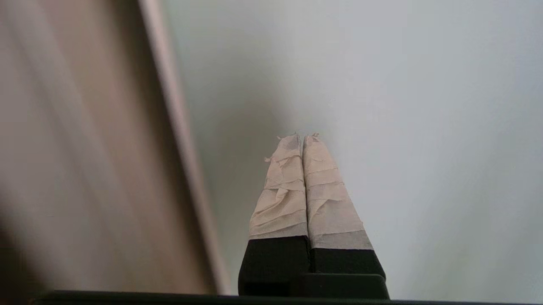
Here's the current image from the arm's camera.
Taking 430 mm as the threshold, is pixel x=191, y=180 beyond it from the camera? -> No.
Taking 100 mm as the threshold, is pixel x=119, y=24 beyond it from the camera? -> Yes.
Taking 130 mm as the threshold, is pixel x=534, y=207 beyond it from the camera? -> Yes.
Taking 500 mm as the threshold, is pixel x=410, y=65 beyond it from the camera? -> No.
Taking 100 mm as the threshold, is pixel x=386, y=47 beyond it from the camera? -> Yes.
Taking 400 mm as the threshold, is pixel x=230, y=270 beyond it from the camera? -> No.
